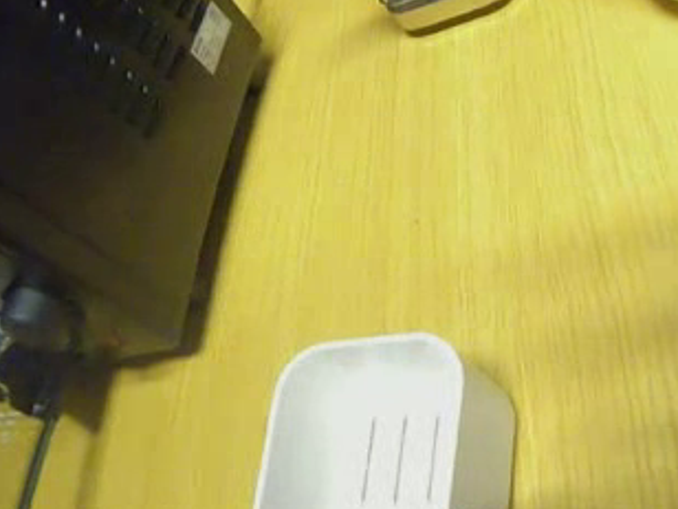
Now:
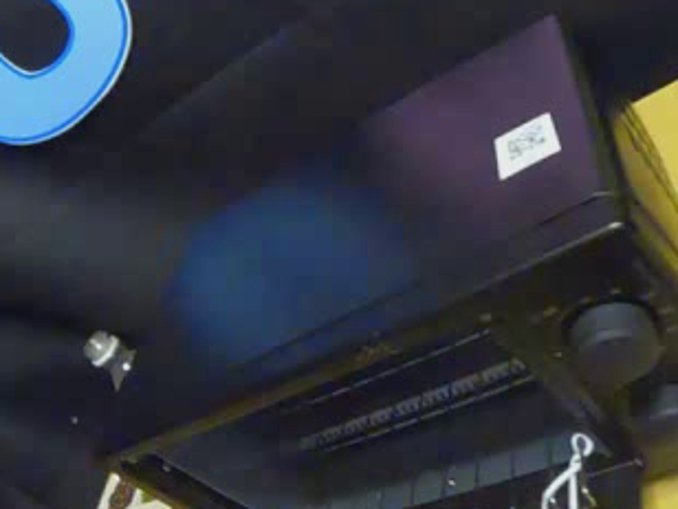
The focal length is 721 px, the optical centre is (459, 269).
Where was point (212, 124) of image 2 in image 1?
out of view
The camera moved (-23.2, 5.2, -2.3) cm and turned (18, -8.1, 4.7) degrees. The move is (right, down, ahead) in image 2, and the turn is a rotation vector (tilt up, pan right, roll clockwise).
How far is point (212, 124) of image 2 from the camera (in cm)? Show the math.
Match in image 1: out of view, so can't triangulate
Depth by eye: about 77.2 cm
